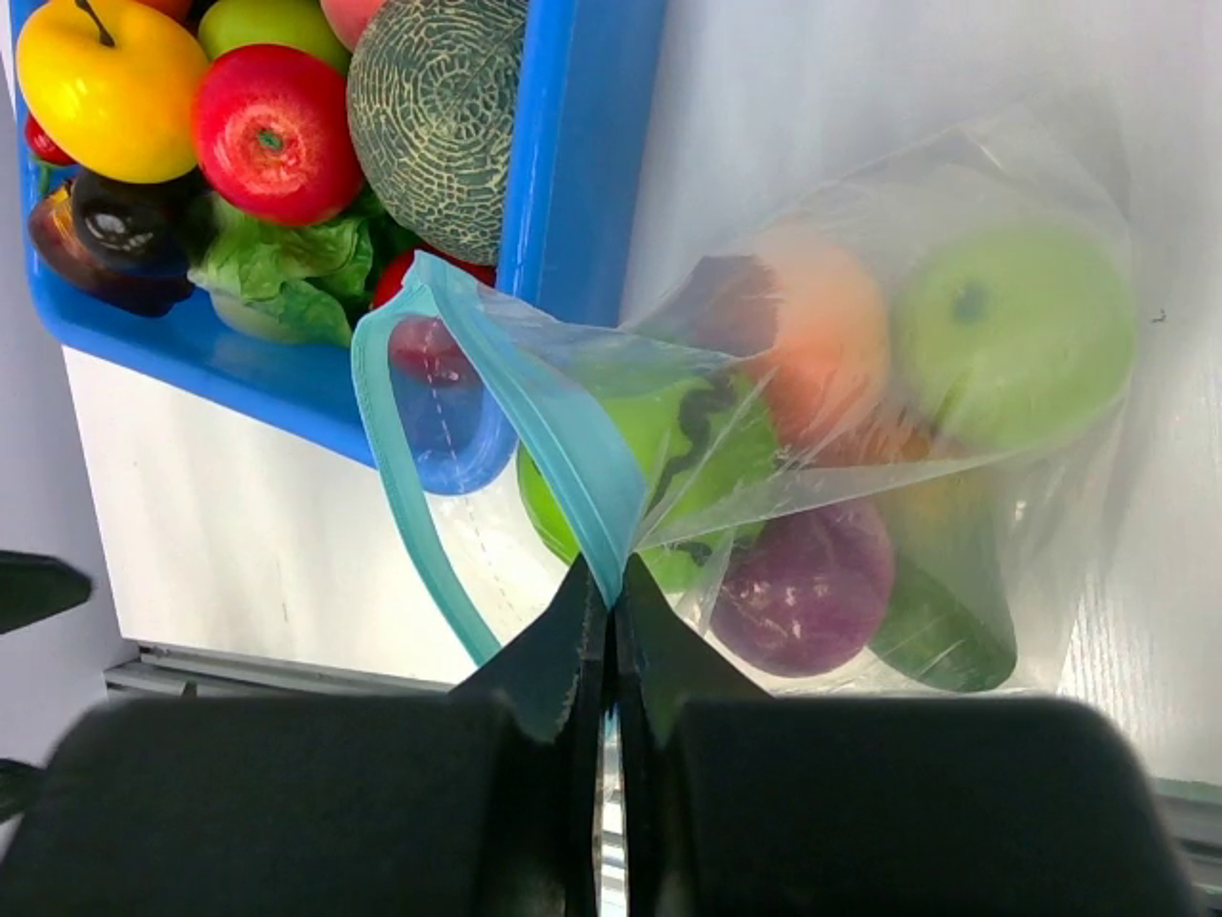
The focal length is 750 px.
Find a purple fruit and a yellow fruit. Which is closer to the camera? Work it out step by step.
Purple fruit: at (804, 597), depth ≈ 26.5 cm
Yellow fruit: at (107, 81), depth ≈ 32.7 cm
Depths: 26.5 < 32.7
Closer to the camera: purple fruit
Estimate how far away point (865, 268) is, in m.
0.315
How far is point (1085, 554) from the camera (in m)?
0.307
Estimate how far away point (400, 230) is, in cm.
38.8
